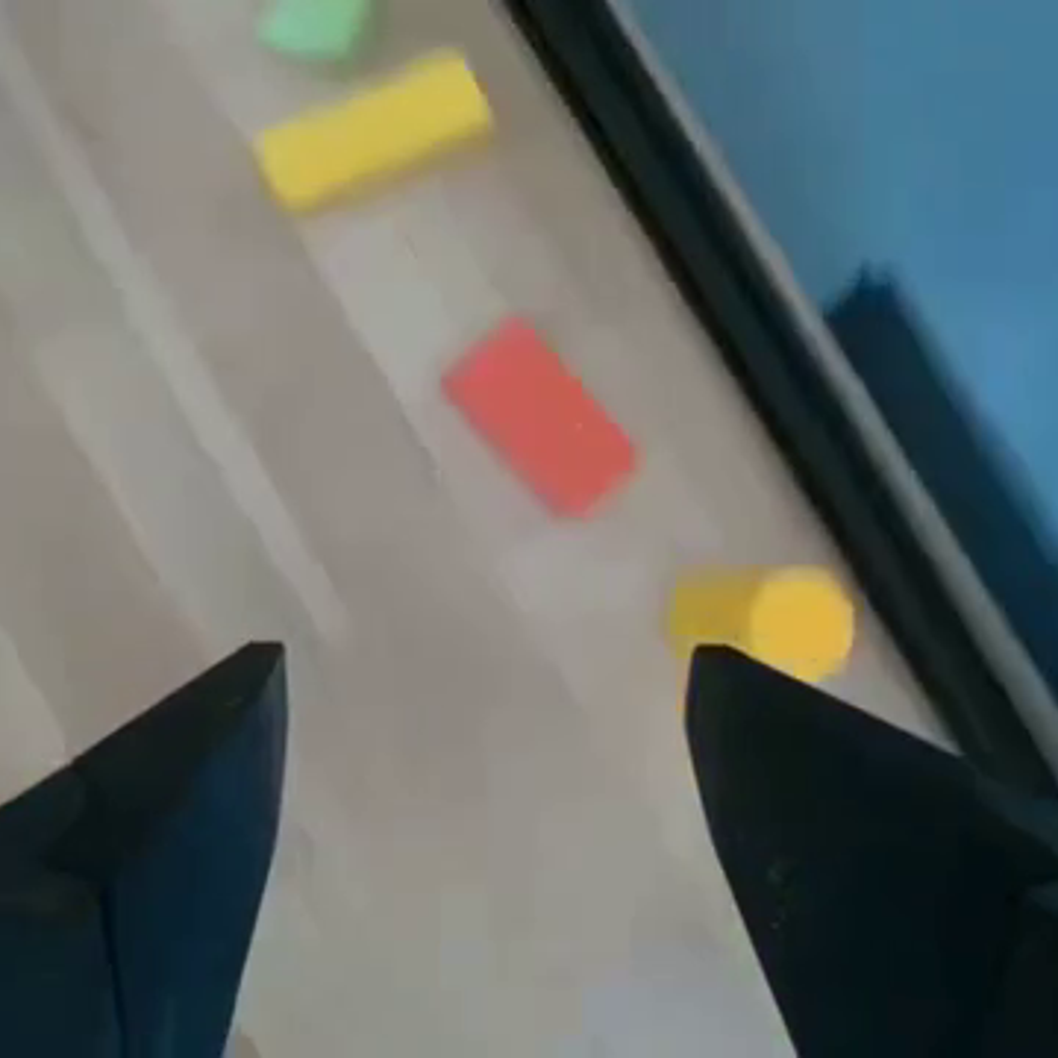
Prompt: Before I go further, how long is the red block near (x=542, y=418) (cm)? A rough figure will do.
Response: About 6cm, I think.

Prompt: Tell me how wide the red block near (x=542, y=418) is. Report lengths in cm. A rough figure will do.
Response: 3cm or so.

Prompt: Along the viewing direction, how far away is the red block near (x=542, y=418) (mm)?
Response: The red block near (x=542, y=418) sits about 296mm away.

